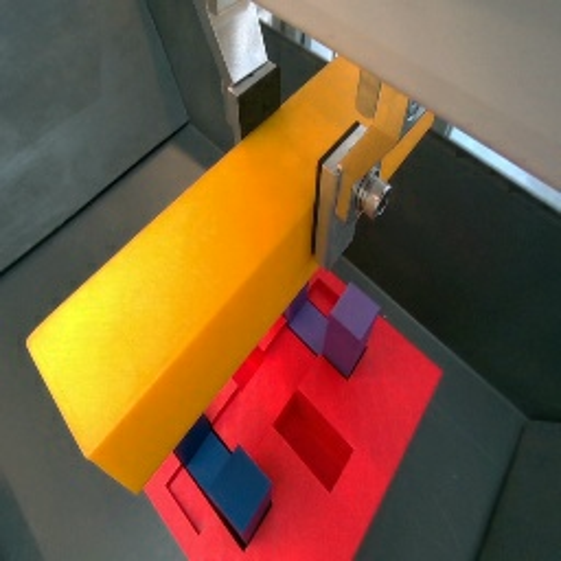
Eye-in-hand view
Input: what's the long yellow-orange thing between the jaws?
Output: It's a long rectangular block held by the gripper.
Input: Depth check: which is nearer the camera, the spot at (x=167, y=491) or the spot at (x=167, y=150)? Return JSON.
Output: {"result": "spot at (x=167, y=491)"}
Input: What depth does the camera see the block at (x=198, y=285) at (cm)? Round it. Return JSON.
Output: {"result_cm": 10}
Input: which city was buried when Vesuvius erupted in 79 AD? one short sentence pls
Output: Pompeii was buried by the eruption.
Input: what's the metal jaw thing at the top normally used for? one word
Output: Gripping
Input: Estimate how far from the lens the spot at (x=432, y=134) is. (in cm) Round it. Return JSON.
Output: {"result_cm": 28}
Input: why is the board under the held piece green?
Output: It isn't green, the board is red.
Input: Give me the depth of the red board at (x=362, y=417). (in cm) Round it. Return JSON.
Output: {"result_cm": 30}
